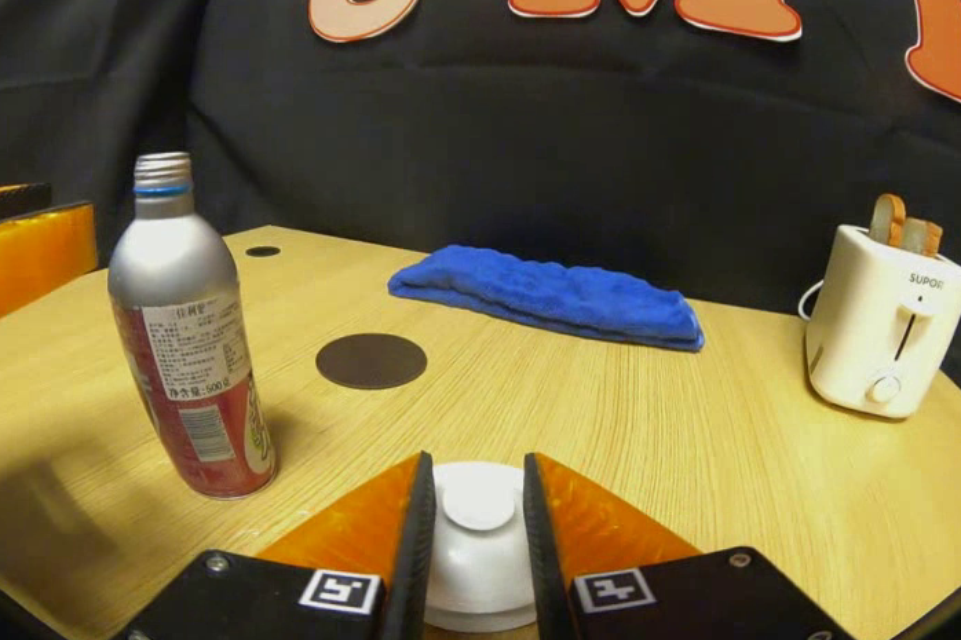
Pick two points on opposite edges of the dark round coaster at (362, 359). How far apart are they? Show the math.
Actual size: about 9.6 cm
Edges: (317, 361), (426, 361)
Size in pixels = 426 - 317 = 109 px
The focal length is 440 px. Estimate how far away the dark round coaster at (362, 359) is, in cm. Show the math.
Depth = focal length * actual size / size in pixels = 440 * 9.6 / 109 = 38.8 cm
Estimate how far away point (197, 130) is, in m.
0.801
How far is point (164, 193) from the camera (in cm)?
14.9
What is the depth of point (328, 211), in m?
0.720
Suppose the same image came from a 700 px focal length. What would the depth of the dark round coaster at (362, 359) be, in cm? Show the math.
Depth = focal length * actual size / size in pixels = 700 * 9.6 / 109 = 61.7 cm
